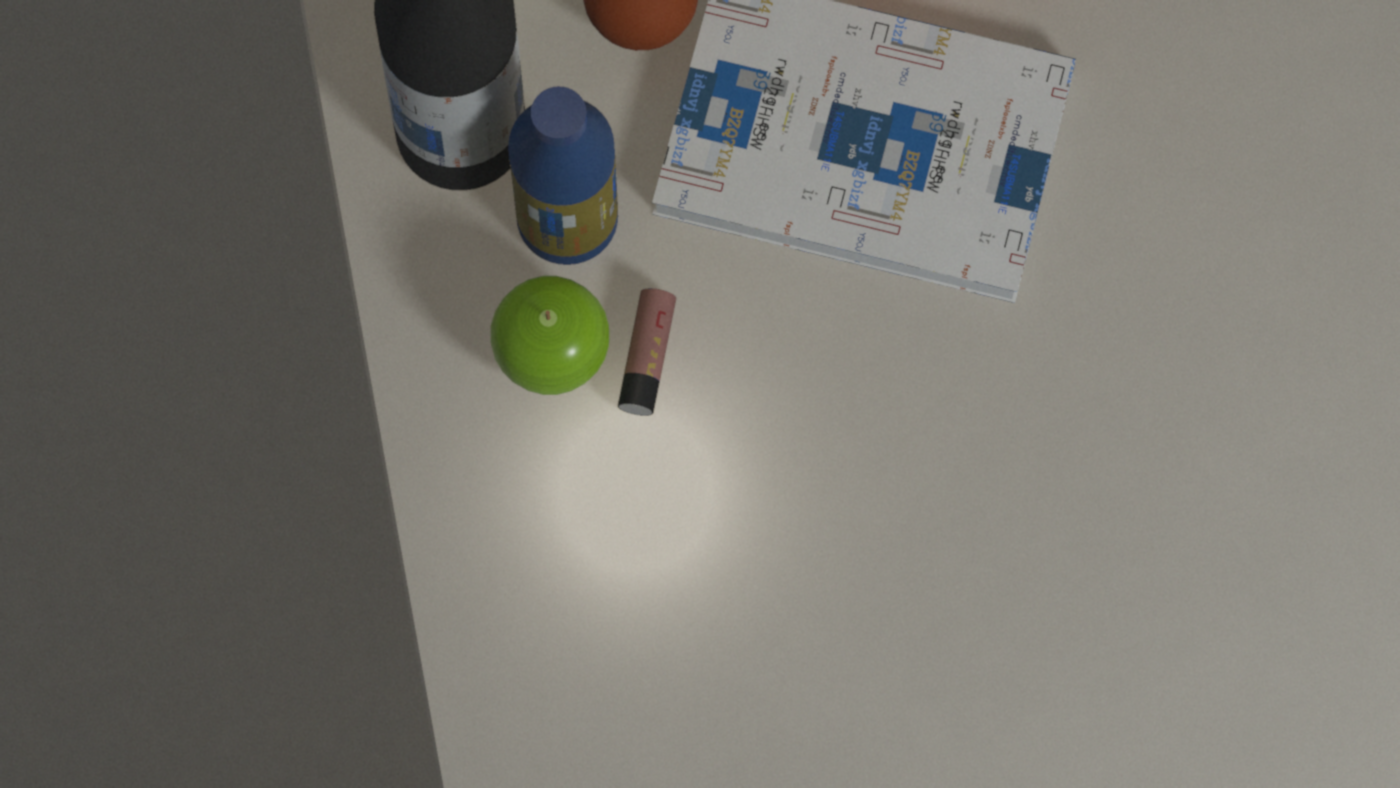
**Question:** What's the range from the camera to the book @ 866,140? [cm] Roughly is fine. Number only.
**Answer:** 275

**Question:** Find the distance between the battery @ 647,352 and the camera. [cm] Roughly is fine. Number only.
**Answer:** 271

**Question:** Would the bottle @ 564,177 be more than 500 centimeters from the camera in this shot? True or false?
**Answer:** false

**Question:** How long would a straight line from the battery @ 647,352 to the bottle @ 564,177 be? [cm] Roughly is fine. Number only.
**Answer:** 13

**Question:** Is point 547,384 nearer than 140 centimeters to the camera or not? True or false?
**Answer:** false

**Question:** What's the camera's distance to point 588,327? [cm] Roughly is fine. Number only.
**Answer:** 268

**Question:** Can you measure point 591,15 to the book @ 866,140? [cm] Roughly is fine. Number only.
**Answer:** 17

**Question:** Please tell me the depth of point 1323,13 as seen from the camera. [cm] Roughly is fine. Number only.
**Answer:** 279

